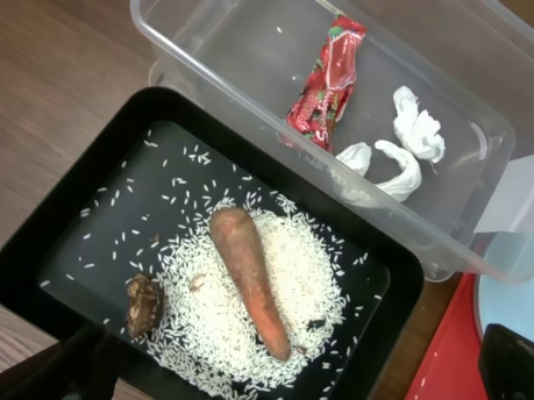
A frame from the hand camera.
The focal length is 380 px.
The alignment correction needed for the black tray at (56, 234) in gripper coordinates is 18.6 cm left and 7.1 cm down.
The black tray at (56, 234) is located 26.8 cm from the end effector's fingertips.
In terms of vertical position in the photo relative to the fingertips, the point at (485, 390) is further down.
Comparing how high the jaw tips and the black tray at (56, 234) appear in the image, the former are lower.
